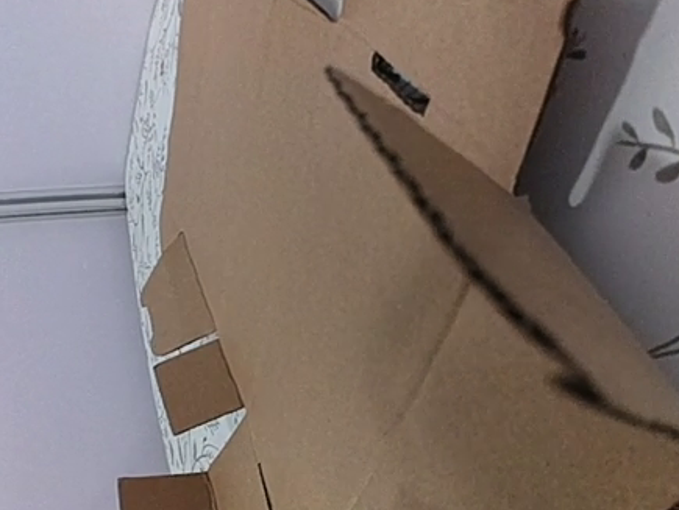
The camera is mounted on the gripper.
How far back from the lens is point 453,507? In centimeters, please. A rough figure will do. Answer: 10 centimeters.
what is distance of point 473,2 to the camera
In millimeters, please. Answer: 90 millimeters.
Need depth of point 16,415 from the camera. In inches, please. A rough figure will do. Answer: 21 inches.
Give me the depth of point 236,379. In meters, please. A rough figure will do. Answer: 0.25 meters.
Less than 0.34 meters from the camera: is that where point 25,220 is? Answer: No.
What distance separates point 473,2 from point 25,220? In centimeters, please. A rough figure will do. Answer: 70 centimeters.
